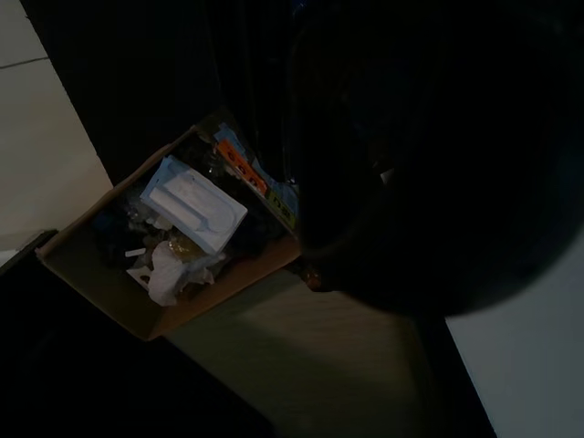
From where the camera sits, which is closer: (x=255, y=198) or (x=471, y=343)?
(x=471, y=343)

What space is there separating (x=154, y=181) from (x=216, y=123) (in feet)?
0.473

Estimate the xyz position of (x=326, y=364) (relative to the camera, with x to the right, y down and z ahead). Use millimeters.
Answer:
(85, 369, 956)

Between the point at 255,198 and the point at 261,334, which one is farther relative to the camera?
the point at 261,334

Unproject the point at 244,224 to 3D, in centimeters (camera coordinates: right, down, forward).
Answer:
(-8.8, 0.0, 64.4)

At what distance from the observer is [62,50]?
24.76 inches

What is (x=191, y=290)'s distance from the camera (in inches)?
29.94

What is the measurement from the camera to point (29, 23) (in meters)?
0.611

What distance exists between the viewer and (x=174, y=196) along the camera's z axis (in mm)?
608

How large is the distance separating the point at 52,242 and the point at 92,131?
0.723 feet

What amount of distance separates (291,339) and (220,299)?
30.7 centimetres

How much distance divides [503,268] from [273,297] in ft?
2.642

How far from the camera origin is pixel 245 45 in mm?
62

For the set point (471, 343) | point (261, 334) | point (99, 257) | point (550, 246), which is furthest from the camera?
point (261, 334)

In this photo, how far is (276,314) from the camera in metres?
0.877

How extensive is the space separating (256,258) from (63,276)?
35.9 cm

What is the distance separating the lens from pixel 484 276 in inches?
2.79

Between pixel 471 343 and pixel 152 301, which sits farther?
pixel 152 301

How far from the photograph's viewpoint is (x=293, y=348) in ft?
3.058

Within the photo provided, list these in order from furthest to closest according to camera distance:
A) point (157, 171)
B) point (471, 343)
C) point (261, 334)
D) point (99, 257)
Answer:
1. point (261, 334)
2. point (99, 257)
3. point (157, 171)
4. point (471, 343)

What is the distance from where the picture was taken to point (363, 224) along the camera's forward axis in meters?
0.071

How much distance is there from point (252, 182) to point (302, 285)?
13.31 inches

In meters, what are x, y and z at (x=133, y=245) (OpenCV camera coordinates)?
(-0.324, 0.044, 0.733)
